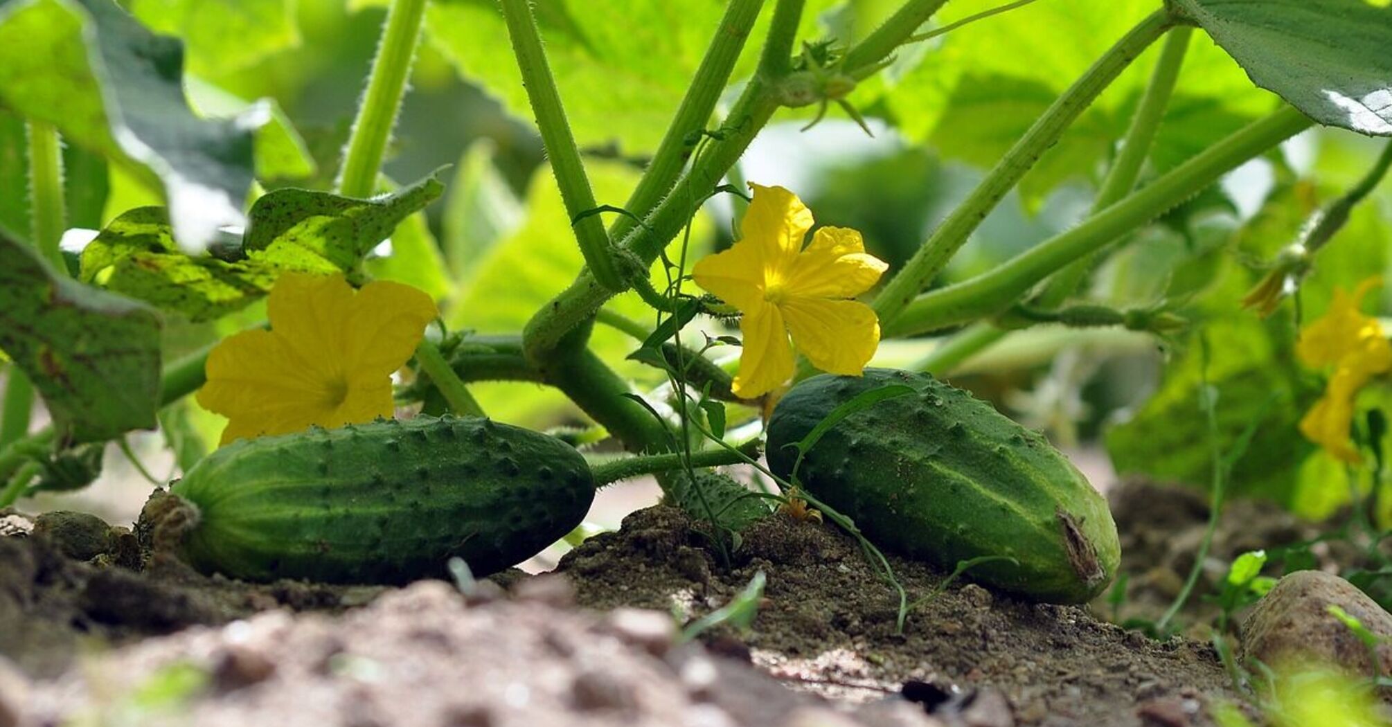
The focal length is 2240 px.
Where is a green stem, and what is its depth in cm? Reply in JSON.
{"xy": [1094, 231], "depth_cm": 60.5}
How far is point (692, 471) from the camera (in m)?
0.533
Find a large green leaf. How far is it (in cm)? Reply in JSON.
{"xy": [262, 250], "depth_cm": 53.5}
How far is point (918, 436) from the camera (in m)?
0.524
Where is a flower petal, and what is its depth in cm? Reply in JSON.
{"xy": [312, 319], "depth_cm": 53.3}
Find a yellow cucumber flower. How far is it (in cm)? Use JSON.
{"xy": [315, 356], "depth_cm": 53.4}
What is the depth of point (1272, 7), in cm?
54.7
